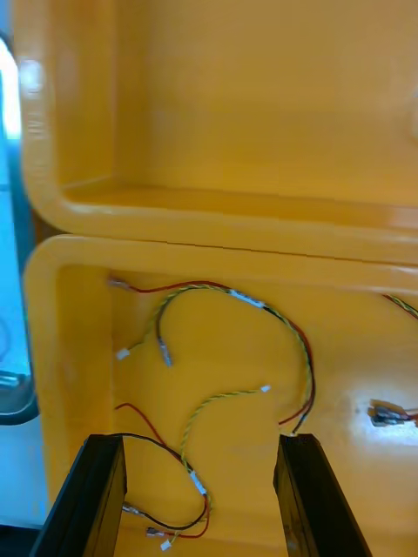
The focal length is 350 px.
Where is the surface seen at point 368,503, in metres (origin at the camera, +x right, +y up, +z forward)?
(0.136, -0.184, 0.277)

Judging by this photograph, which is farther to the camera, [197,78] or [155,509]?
[155,509]

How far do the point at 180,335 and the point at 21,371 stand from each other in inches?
5.18

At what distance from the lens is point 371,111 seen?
0.189 metres

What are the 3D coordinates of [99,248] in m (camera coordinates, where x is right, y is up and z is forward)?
(-0.048, 0.014, 0.161)

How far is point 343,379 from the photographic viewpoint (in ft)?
0.796

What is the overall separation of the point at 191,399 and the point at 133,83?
21.5cm

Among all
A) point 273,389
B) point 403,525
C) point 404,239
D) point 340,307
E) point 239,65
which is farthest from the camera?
point 403,525

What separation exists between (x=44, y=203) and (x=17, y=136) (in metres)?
0.050

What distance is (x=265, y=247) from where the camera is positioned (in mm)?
154

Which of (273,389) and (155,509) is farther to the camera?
(155,509)

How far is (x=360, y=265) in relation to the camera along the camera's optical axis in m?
0.153

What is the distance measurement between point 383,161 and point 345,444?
20.5 cm

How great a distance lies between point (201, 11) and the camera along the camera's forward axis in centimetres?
18.1

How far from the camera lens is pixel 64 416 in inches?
7.66

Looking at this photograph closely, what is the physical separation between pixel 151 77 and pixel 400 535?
39.4 cm

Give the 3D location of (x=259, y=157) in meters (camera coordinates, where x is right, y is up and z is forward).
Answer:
(0.034, 0.071, 0.202)

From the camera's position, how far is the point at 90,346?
21.6 centimetres

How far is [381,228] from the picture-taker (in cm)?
15.0

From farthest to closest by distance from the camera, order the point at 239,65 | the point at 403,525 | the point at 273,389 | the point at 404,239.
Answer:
the point at 403,525, the point at 273,389, the point at 239,65, the point at 404,239

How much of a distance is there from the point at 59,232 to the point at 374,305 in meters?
0.195

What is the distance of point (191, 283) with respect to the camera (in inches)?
8.99
